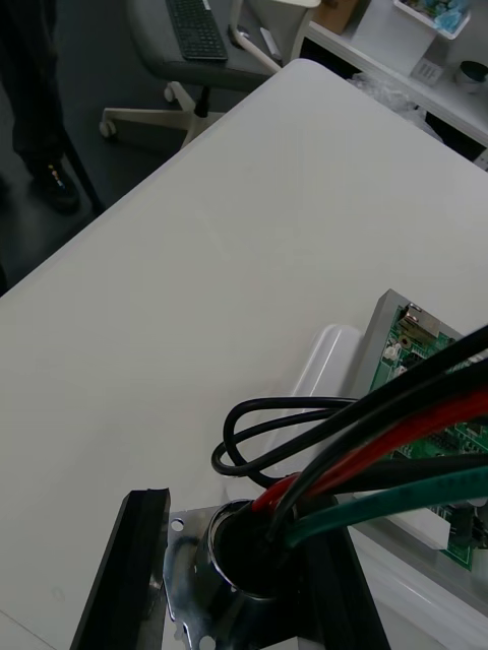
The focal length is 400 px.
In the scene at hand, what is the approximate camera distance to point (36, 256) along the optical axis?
4.035 feet

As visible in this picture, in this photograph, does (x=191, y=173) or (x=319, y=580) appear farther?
(x=191, y=173)

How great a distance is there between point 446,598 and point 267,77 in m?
1.270

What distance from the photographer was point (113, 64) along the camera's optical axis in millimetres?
1820

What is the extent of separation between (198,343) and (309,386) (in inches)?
5.05

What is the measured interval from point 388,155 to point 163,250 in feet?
1.454

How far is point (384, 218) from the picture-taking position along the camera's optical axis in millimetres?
564

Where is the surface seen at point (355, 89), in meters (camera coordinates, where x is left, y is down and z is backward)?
(-0.213, -0.435, -0.734)

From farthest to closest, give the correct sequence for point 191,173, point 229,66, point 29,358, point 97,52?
point 97,52, point 229,66, point 191,173, point 29,358

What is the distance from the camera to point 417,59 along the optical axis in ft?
7.158

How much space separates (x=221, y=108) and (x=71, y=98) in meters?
0.622

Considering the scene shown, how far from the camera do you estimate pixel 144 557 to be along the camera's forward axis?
0.249 ft

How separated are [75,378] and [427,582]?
28.3 centimetres

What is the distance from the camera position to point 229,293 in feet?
1.378

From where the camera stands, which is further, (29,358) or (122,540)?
(29,358)

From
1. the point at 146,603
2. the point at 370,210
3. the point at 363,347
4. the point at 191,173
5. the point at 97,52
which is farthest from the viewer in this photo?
the point at 97,52

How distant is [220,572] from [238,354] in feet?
0.990

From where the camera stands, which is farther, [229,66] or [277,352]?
[229,66]

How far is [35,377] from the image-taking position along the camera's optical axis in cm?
32.2

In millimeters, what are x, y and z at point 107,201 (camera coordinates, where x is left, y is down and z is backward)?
(475, -436, -1418)

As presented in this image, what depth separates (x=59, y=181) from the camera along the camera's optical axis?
1267 millimetres

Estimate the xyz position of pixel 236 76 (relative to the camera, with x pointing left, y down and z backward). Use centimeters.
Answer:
(1.2, -69.3, -110.8)

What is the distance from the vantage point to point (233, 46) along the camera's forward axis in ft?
3.748
